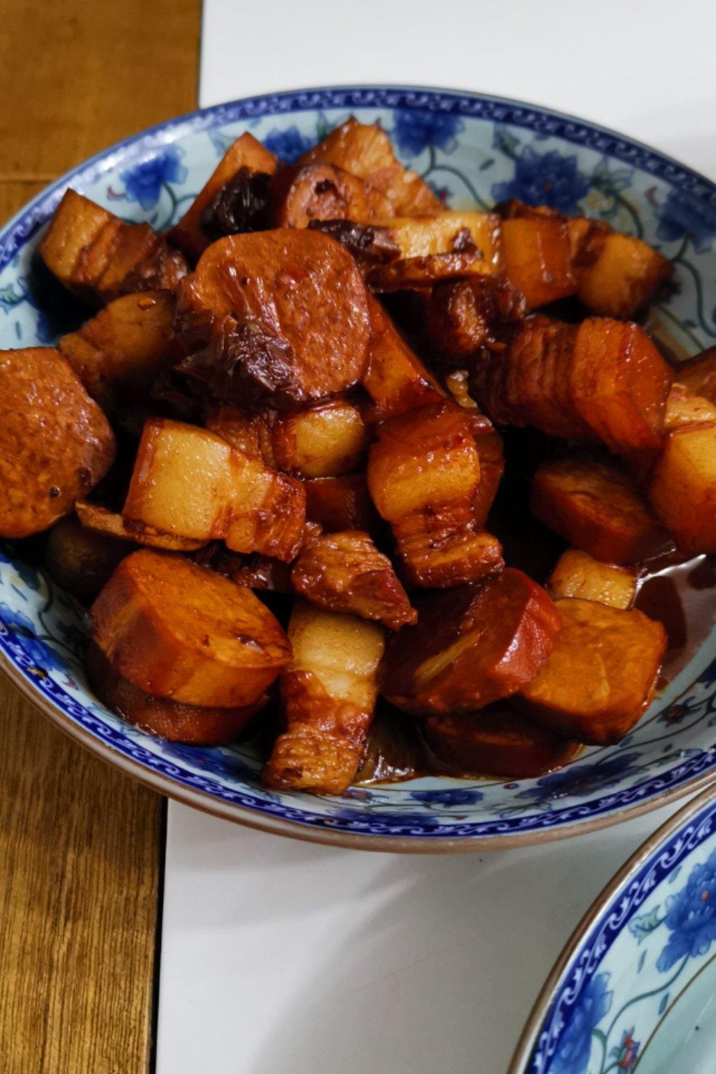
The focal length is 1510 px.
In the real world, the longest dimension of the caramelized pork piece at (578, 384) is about 42 millimeters.
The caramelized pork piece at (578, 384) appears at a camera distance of 326 millimeters.
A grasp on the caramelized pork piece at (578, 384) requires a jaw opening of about 25 millimeters.
